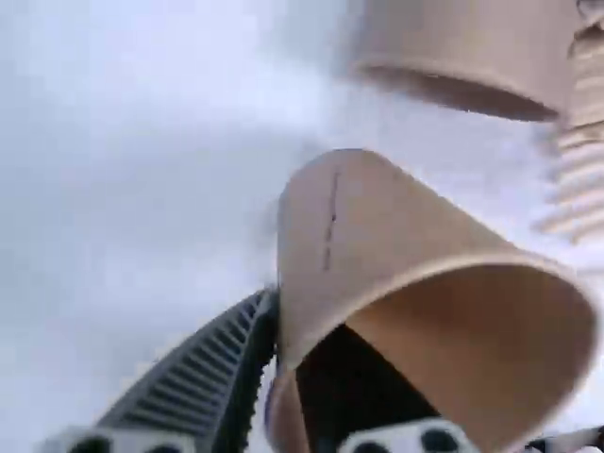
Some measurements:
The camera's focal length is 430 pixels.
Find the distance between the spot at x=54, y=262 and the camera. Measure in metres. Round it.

From the viewpoint of this photo, the spot at x=54, y=262 is 0.24 metres away.

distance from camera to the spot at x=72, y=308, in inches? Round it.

Along the camera's viewing axis, the spot at x=72, y=308 is 10 inches out.

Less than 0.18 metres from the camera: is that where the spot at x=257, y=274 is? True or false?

False

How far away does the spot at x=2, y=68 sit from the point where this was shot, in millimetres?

Looking through the camera, the spot at x=2, y=68 is about 204 millimetres away.

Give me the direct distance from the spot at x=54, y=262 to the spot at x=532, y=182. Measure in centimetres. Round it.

The estimated distance from the spot at x=532, y=182 to the spot at x=54, y=262 is 26 centimetres.

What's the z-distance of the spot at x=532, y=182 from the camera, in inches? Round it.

Relative to the camera, the spot at x=532, y=182 sits at a depth of 8 inches.

